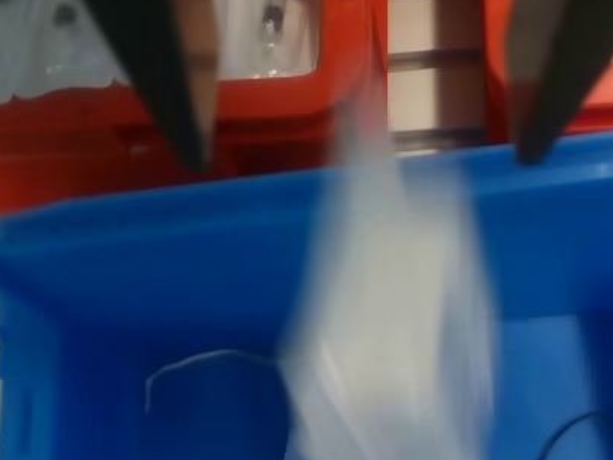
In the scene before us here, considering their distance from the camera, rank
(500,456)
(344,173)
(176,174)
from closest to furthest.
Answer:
(344,173) < (500,456) < (176,174)

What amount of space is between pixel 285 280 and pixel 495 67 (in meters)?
0.099

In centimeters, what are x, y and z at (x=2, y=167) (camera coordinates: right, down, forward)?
(-11.7, -2.4, 36.0)

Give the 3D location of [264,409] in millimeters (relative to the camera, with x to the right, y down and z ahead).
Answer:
(-16, 67, 351)

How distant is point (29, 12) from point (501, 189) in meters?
0.205

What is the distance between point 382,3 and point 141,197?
0.169m

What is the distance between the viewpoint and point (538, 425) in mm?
330

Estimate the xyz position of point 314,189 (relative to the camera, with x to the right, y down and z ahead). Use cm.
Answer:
(0.2, -1.1, 25.0)

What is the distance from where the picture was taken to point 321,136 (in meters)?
0.322

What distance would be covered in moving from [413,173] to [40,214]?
0.346 feet

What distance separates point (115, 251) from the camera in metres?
0.265

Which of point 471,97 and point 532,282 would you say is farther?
point 471,97

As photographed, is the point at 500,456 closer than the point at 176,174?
Yes

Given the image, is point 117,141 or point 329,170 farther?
point 117,141

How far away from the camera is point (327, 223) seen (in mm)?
253

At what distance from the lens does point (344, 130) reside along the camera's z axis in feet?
1.058

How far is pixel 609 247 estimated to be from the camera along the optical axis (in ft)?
0.918

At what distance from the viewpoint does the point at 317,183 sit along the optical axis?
249mm

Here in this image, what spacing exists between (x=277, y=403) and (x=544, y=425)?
0.097m

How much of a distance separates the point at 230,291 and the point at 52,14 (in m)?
0.133

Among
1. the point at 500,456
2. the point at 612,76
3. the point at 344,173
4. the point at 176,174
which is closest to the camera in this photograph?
the point at 344,173

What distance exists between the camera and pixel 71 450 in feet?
1.025

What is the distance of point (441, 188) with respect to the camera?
24.4 centimetres
